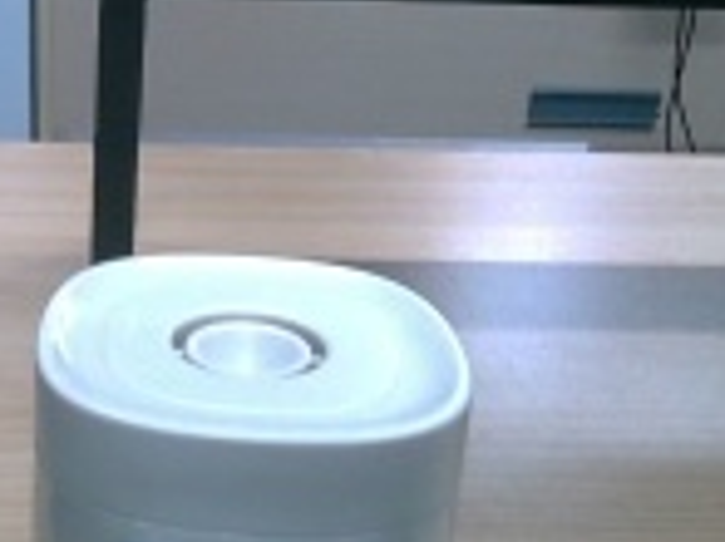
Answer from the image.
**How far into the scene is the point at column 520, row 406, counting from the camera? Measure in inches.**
15.7 inches

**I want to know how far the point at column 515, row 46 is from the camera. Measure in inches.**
71.8 inches

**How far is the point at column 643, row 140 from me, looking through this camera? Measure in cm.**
192.8 centimeters

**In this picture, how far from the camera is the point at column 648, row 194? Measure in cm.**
65.2 centimeters

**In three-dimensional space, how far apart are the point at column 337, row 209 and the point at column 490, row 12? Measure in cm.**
129.5 centimeters

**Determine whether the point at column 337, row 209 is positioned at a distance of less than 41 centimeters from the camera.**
no

